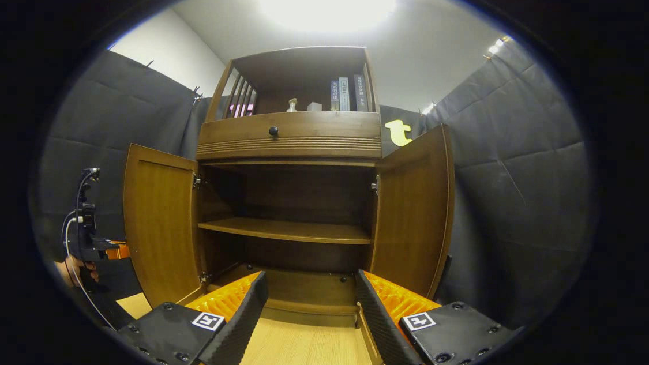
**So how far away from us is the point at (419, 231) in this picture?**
approximately 8.9 inches

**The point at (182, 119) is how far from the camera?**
approximately 41.5 inches

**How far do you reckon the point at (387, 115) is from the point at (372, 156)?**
approximately 45.1 inches

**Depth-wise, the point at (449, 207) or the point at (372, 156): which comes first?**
the point at (449, 207)

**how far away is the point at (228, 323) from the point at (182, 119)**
approximately 62.8 inches

